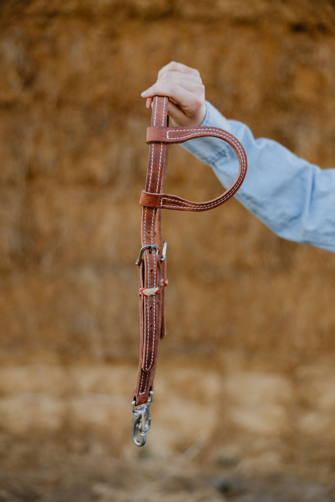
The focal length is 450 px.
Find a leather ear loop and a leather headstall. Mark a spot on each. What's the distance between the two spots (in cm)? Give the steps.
Leather ear loop: at (181, 138), depth ~ 59.5 cm
Leather headstall: at (157, 246), depth ~ 61.2 cm
Offset in the image plane ~ 14.7 cm
Depth offset = 61.2 - 59.5 = 1.7 cm
Total distance = sqrt(offset in the image plane**2 + depth offset**2) = sqrt(14.7**2 + 1.7**2) = 14.8 cm
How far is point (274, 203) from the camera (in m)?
0.72
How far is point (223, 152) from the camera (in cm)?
67.8
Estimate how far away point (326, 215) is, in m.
0.72
